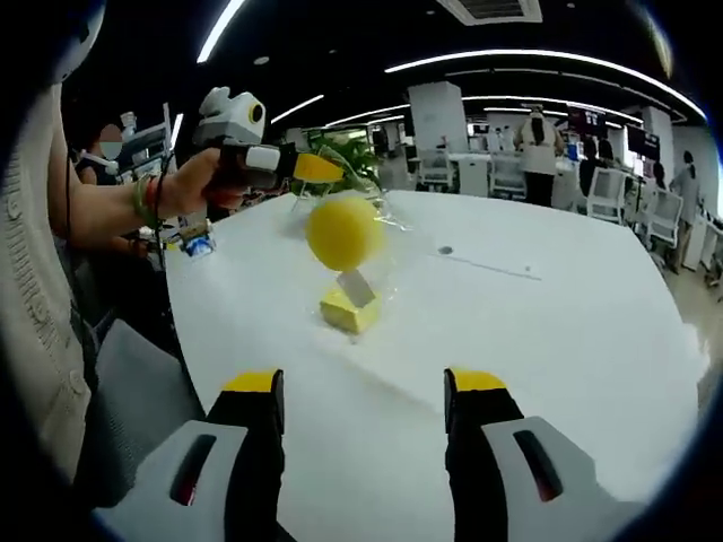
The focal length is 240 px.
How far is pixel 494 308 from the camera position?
0.367 m

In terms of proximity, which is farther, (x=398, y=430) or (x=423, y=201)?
(x=423, y=201)

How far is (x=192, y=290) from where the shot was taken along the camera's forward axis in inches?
24.32

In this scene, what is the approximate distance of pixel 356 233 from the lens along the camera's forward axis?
232mm

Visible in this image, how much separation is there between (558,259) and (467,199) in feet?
2.018

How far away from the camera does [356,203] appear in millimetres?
237

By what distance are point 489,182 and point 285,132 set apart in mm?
5301

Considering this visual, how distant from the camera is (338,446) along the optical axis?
0.213 metres

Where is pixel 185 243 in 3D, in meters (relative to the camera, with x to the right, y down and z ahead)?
(-0.956, -0.132, 1.029)

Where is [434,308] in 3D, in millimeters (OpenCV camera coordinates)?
(125, 72, 400)

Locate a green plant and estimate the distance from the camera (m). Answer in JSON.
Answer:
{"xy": [339, 147], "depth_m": 0.745}

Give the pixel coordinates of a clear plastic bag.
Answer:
[379,243]

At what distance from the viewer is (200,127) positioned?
0.626 feet

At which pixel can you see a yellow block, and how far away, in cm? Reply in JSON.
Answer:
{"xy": [346, 312], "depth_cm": 37.6}

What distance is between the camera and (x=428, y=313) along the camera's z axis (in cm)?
39.4

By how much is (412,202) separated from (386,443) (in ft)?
3.208

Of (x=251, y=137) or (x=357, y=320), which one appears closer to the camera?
(x=251, y=137)

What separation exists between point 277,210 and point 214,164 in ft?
4.277

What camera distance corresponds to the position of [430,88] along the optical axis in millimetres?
4353

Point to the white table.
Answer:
(565, 361)

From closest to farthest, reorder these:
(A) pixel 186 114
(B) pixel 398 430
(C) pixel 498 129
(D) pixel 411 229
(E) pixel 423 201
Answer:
(B) pixel 398 430 < (D) pixel 411 229 < (E) pixel 423 201 < (A) pixel 186 114 < (C) pixel 498 129
